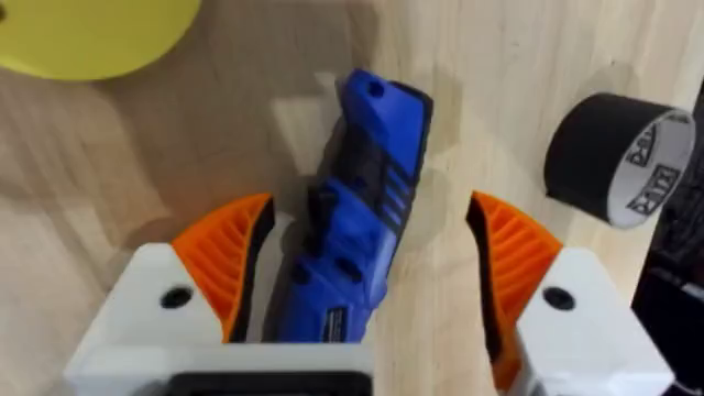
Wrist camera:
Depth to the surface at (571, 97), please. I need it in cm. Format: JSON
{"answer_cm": 27.2}
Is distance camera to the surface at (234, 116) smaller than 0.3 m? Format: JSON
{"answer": true}
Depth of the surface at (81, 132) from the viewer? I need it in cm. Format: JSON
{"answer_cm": 15.4}
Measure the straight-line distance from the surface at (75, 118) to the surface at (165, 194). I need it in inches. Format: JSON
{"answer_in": 1.7}
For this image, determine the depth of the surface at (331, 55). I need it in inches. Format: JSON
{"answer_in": 7.3}
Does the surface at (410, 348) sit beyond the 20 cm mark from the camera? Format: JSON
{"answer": true}
